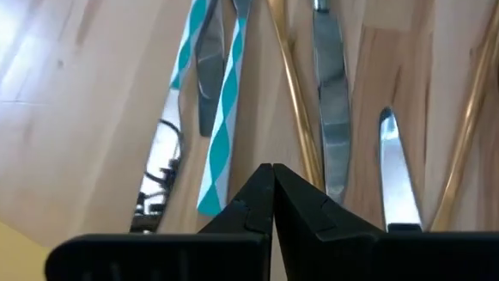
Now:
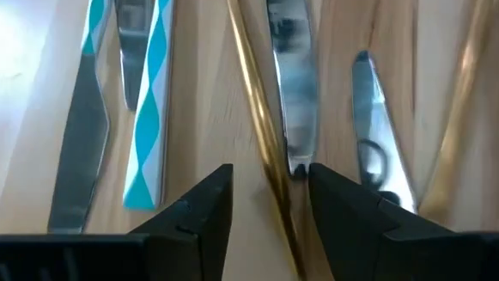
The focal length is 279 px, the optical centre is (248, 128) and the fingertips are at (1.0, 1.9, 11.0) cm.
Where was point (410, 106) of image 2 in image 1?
[423, 154]
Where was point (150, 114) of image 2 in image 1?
[222, 144]
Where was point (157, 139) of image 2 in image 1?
[227, 163]
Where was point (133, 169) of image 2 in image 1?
[207, 184]
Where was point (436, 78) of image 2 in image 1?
[445, 136]
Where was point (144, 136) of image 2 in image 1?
[217, 160]
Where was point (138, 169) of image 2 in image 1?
[211, 184]
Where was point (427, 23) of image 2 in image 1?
[439, 93]
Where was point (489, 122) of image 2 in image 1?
[482, 173]
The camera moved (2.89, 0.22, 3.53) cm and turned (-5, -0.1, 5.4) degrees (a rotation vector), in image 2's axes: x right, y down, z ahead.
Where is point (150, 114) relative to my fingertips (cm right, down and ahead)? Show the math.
Same point in image 1: (222, 144)
Lens distortion: small
Corrected for the turn = (222, 144) rotated by (5, 0.1, -5.4) degrees = (223, 122)
Parallax in x = 223 − 150 = 73 px
Pixels from centre = 223 − 248 = -25 px
Depth = (focal length × move right − pixels from centre × move ahead) ÷ parallax = (279 × 2.89 − (-25) × 3.53) ÷ 73 = (806.31 − (-88.25)) ÷ 73 = 894.56 ÷ 73 = 12.3 cm
Right of the camera = (x − centre x) × depth ÷ focal length = (150 − 248) × 12.3 ÷ 279 = -4.3 cm
Down from the camera = (y − centre y) × depth ÷ focal length = (114 − 128) × 12.3 ÷ 279 = -0.6 cm
From the fingertips = (right, down, depth) − fingertips = (-4.3, -0.6, 12.3) − (1.0, 1.9, 11.0) = (-5.3, -2.5, 1.3) cm
Would closing now pinch that exact spot? no
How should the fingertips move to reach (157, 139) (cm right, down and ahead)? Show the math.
Same point in image 1: (227, 163)
Lens distortion: small
Corrected for the turn = (227, 163) rotated by (5, 0.1, -5.4) degrees = (230, 140)
Parallax in x = 230 − 157 = 73 px
Pixels from centre = 230 − 248 = -18 px
Depth = (focal length × move right − pixels from centre × move ahead) ÷ parallax = (279 × 2.89 − (-18) × 3.53) ÷ 73 = (806.31 − (-63.54)) ÷ 73 = 869.85 ÷ 73 = 11.9 cm
Right of the camera = (x − centre x) × depth ÷ focal length = (157 − 248) × 11.9 ÷ 279 = -3.9 cm
Down from the camera = (y − centre y) × depth ÷ focal length = (139 − 128) × 11.9 ÷ 279 = 0.5 cm
From the fingertips = (right, down, depth) − fingertips = (-3.9, 0.5, 11.9) − (1.0, 1.9, 11.0) = (-4.9, -1.4, 0.9) cm
Would closing now pinch that exact spot? maybe
